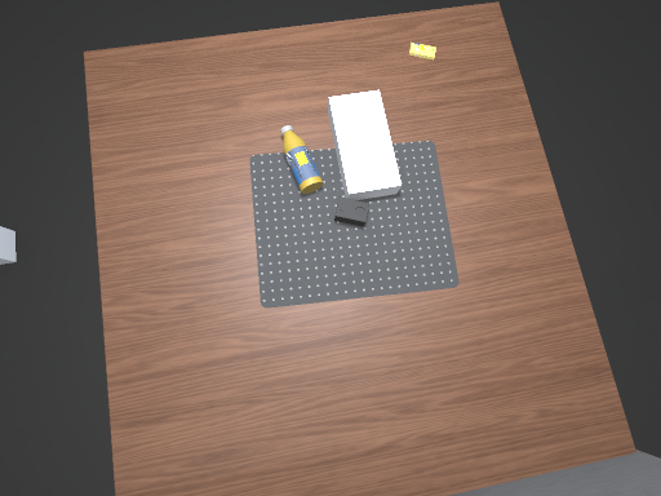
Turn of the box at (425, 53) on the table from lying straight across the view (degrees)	11
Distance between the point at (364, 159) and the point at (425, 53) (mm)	365
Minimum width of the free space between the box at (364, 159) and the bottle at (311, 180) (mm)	49
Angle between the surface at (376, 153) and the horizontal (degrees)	0
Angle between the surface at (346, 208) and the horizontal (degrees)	1
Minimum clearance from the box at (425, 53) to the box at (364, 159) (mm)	169
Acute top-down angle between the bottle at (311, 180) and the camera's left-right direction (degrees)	66
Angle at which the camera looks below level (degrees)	78
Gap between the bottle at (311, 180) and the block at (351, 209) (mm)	51
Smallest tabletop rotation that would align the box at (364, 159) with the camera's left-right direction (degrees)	79
